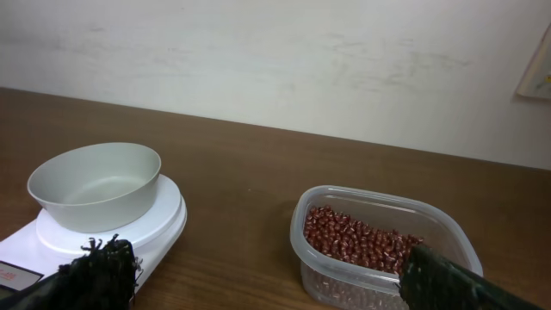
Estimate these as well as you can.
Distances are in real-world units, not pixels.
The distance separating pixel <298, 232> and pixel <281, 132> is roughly 15.3 in.
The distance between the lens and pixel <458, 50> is 19.3 in.
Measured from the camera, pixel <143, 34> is 23.9 in away.
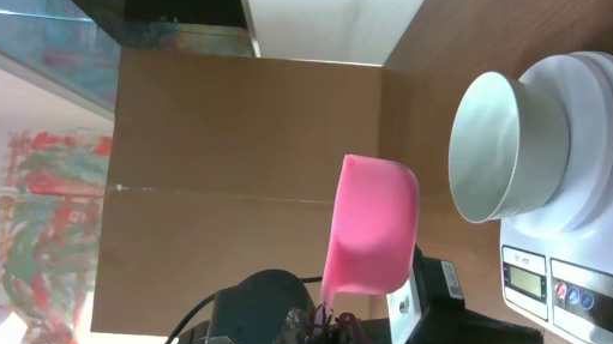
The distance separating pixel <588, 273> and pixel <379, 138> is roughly 34.3 in.
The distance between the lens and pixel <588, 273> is 10.2 in.
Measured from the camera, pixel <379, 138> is 43.8 in away.
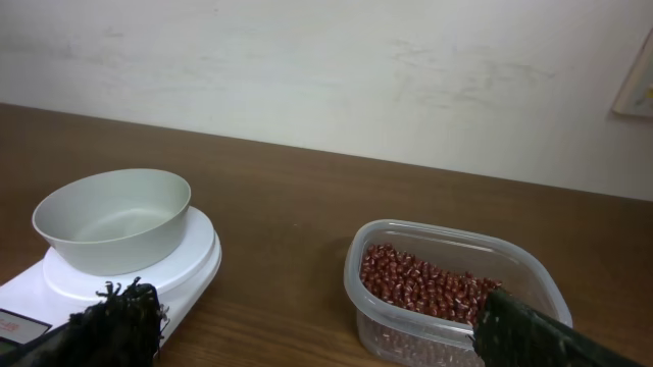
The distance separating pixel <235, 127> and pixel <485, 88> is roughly 17.9 in.
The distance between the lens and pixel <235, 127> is 25.8 in.
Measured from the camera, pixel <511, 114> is 21.1 in away.
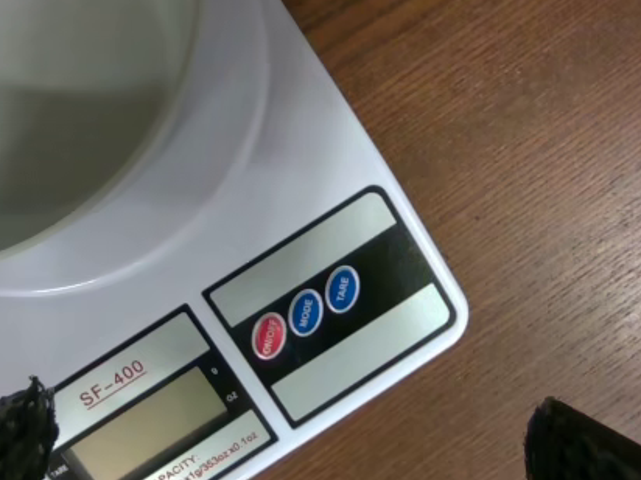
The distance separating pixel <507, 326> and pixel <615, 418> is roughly 2.1 in.
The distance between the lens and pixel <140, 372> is 6.3 in.
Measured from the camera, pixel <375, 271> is 6.7 in away.
